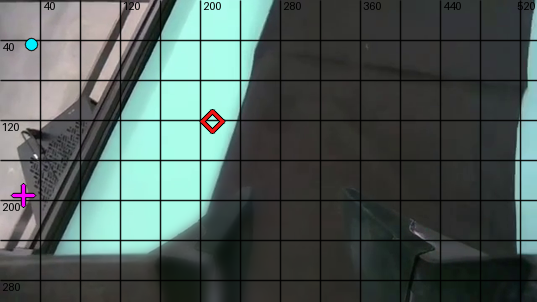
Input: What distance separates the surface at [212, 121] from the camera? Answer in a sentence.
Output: The depth is 300 mm.
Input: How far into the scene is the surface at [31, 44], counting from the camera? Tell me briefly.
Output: Roughly 1938 mm from the viewpoint.
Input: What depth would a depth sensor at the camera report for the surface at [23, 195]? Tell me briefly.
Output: Depth: 1465 mm.
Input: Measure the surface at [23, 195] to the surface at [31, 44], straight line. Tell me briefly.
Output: About 1182 mm apart.
